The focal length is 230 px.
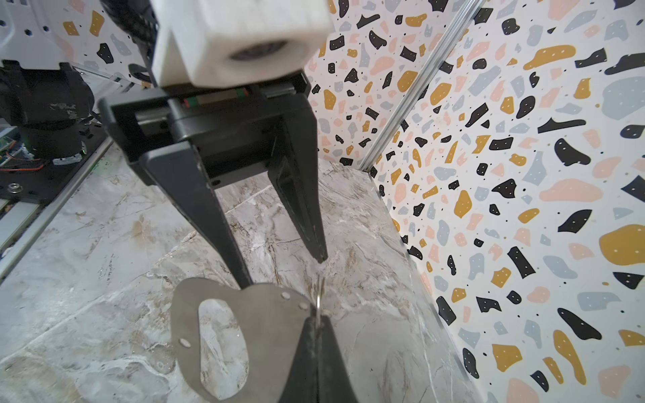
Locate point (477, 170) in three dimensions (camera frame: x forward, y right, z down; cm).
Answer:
(53.8, 38.4, -6.5)

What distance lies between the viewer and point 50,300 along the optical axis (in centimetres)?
26.6

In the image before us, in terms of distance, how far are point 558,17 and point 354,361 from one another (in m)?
0.731

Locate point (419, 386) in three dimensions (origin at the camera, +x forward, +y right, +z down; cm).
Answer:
(39.2, 17.8, 30.6)

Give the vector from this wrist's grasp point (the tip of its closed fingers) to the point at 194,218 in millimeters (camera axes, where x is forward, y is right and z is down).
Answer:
(6, -54, -43)

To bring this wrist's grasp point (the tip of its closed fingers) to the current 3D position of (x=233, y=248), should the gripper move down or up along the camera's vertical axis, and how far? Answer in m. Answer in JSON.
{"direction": "up", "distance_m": 0.029}

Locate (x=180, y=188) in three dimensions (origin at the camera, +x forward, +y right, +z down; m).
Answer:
(0.098, -0.059, -0.004)

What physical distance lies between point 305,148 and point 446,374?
1.722ft

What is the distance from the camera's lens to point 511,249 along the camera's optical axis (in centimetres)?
45.3

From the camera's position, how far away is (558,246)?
39.6 cm

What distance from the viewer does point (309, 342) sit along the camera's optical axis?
0.077 metres

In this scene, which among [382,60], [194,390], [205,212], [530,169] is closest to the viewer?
[205,212]

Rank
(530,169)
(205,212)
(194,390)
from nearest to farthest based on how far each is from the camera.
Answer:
(205,212)
(194,390)
(530,169)

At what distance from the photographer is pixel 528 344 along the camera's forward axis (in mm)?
405

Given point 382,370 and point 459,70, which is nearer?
point 382,370

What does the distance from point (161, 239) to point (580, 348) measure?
0.685 m

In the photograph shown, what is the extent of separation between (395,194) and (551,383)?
50.3cm

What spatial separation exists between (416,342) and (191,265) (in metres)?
0.442

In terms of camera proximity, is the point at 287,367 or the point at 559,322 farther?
the point at 559,322

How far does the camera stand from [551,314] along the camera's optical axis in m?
0.387

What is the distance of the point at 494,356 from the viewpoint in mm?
445

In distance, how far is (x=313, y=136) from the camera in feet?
0.418

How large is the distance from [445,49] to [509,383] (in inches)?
30.35

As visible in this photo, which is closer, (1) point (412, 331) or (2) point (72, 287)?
(2) point (72, 287)

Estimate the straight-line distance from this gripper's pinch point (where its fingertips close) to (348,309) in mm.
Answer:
375

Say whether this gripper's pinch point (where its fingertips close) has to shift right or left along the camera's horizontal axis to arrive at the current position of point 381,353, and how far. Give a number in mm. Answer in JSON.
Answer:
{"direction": "right", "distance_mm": 115}

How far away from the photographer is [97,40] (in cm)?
54.2
